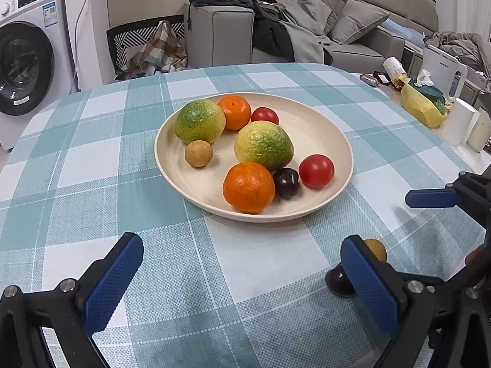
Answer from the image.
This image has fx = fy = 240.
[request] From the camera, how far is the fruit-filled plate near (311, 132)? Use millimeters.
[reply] approximately 278 millimeters
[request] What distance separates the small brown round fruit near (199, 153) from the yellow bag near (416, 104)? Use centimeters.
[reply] approximately 63.5 centimeters
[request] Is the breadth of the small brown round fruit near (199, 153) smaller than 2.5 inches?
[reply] yes
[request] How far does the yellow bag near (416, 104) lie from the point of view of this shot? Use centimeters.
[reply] approximately 52.1 centimeters
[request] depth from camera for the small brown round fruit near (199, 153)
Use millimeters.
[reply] approximately 215 millimeters
